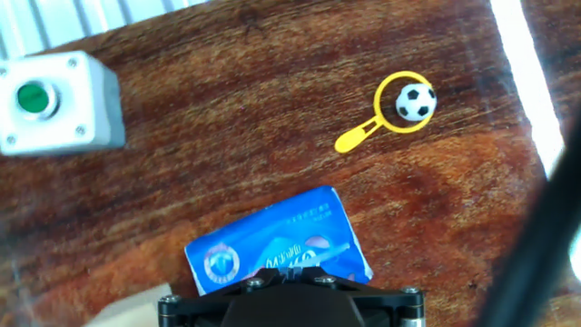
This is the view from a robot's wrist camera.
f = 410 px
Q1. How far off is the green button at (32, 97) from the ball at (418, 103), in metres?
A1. Around 0.320 m

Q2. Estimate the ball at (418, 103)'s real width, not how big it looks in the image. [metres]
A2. Around 0.035 m

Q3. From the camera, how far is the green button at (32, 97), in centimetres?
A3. Around 31.1 cm

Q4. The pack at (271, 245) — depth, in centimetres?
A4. Around 35.3 cm

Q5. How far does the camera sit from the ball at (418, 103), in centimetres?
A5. Around 37.9 cm

